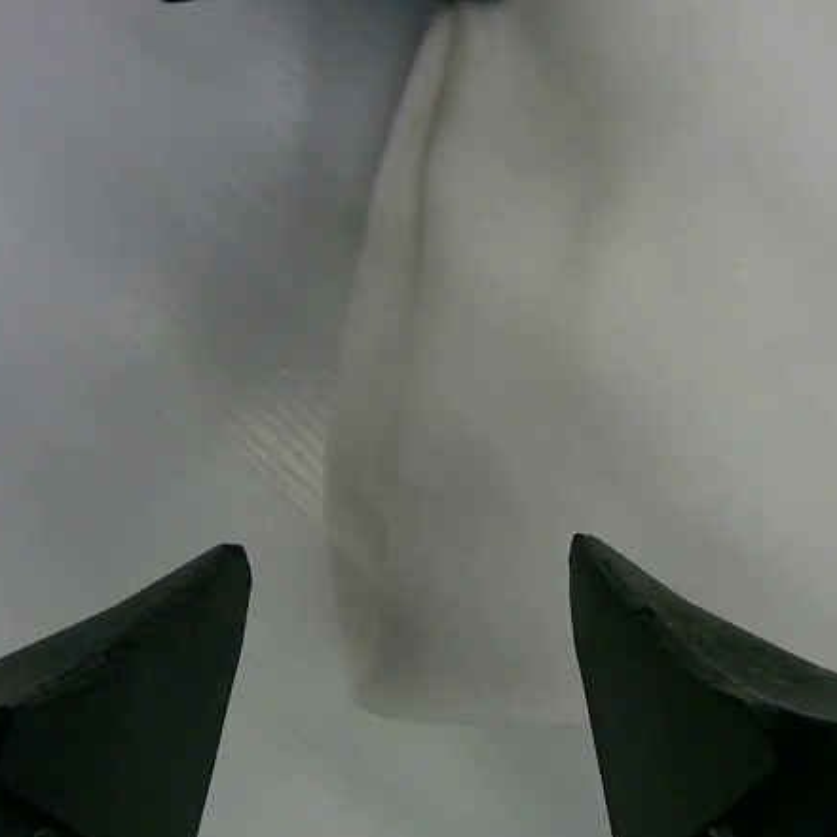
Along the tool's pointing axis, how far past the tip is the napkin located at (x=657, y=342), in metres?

0.071 m

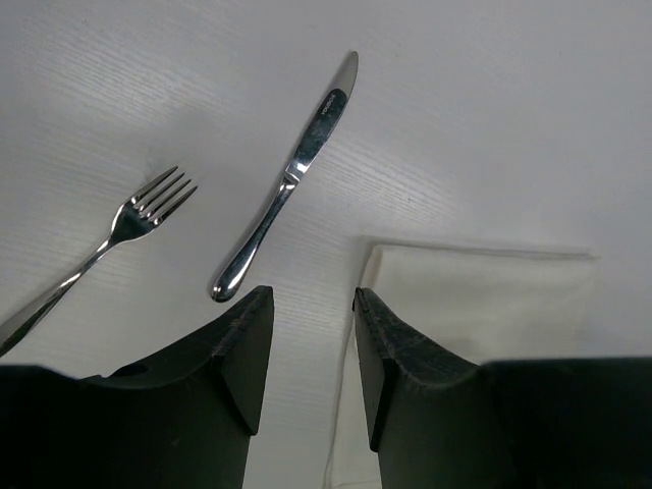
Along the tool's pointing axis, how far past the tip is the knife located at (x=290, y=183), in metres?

0.123 m

